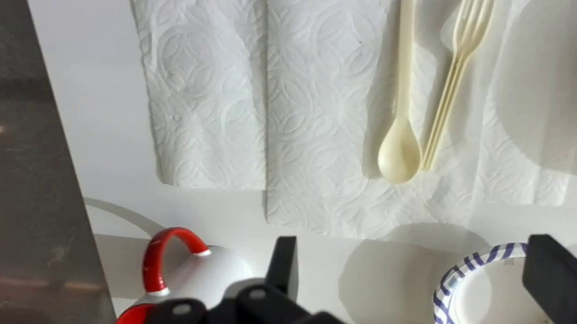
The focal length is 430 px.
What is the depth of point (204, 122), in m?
0.380
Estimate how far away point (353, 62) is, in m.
0.340
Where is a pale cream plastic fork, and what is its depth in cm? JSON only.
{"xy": [473, 31], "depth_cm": 31.4}
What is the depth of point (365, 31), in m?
0.330
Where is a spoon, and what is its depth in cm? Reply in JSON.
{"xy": [398, 157], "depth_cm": 35.9}
